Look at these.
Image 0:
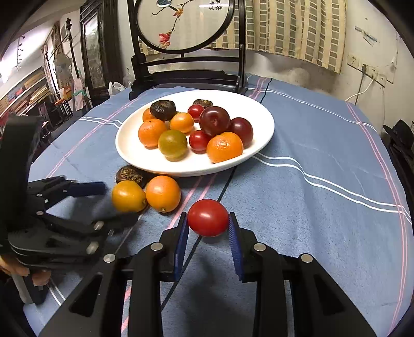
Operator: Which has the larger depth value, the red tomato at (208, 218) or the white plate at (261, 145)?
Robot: the white plate
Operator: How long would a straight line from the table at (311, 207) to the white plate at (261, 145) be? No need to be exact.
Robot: roughly 0.09 meters
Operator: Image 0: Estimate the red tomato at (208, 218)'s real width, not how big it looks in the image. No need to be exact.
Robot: roughly 0.03 meters
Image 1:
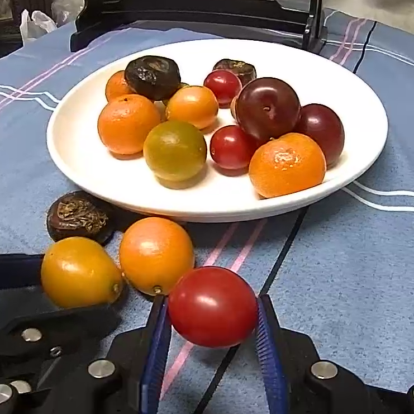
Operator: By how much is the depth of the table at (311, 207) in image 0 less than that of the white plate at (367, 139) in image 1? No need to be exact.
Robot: 0.06 meters
